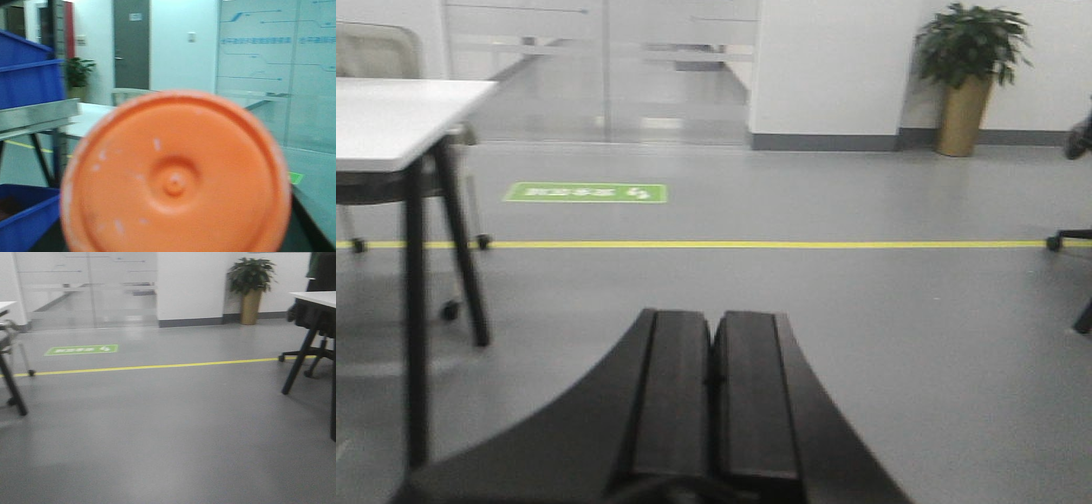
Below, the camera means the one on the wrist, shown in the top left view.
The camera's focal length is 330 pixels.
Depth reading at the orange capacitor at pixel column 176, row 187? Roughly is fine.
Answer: The orange capacitor at pixel column 176, row 187 has a depth from the camera of 8 centimetres.
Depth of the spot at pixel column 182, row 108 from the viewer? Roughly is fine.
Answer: The camera sees the spot at pixel column 182, row 108 at a depth of 8 centimetres.
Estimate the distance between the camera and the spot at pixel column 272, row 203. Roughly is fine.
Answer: The distance from the camera to the spot at pixel column 272, row 203 is 7 centimetres.
